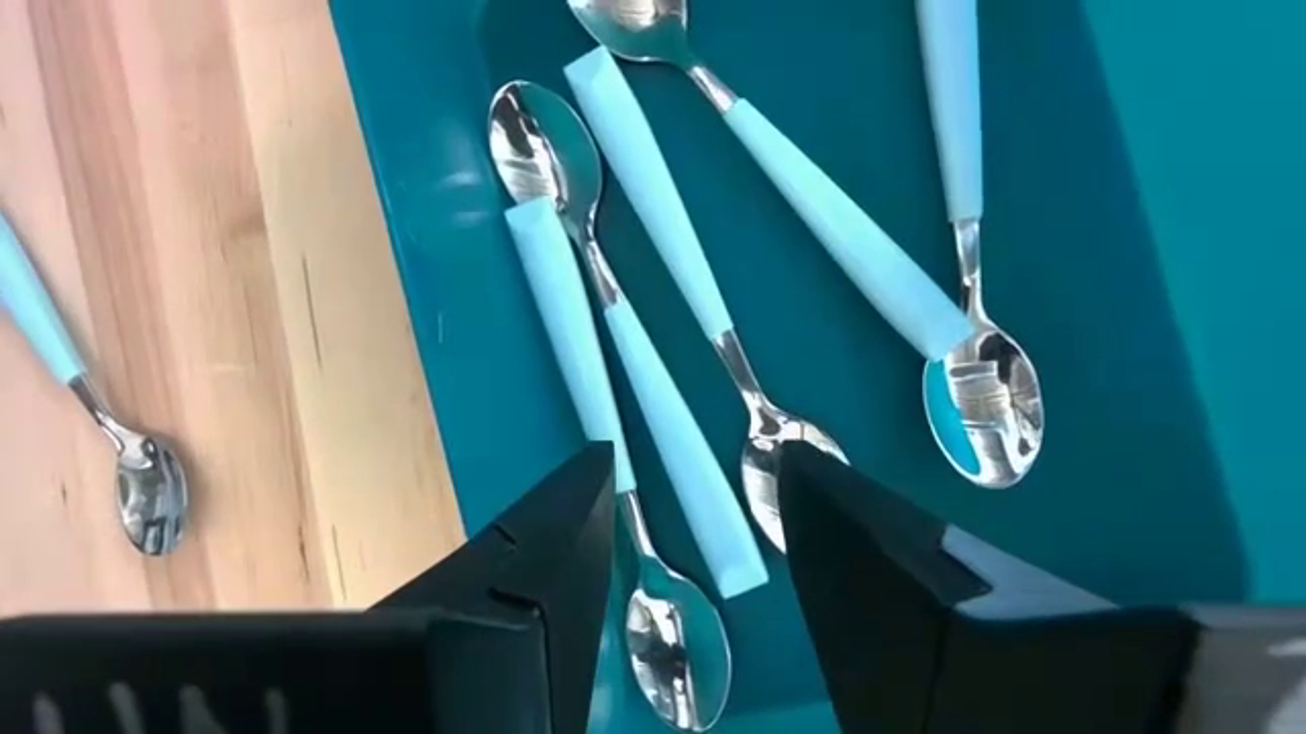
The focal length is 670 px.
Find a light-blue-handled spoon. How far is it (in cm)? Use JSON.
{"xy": [152, 496], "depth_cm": 21.9}
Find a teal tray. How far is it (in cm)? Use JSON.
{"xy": [1145, 92], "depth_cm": 16.9}
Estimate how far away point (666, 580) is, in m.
0.190
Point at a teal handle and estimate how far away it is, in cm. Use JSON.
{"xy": [909, 298], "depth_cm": 17.5}
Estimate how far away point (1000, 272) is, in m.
0.176
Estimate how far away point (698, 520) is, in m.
0.185
